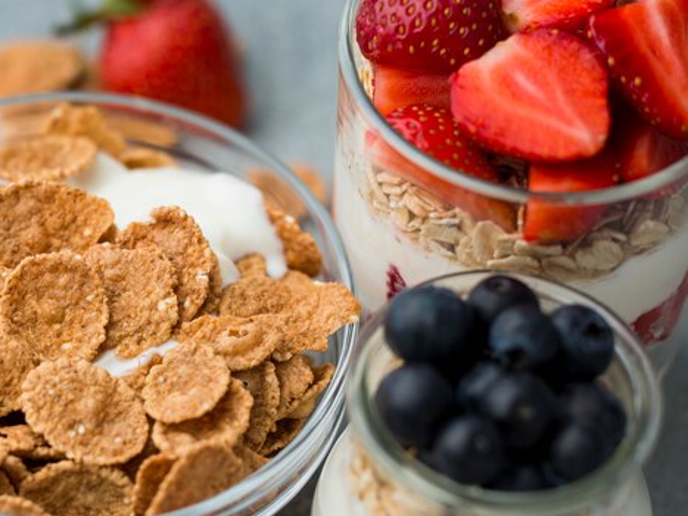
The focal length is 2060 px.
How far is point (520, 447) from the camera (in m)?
0.370
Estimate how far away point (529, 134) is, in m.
0.411
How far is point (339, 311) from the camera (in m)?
0.436
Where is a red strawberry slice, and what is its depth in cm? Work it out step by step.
Location: (536, 98)
Edge pixels: (451, 95), (607, 100)
Size in pixels = sqrt((607 - 451)**2 + (100 - 95)**2) = 156 px
True size ~ 3.1 cm
Distance from the camera = focal length * true size / size in pixels = 2060 * 3.1 / 156 = 40.9 cm
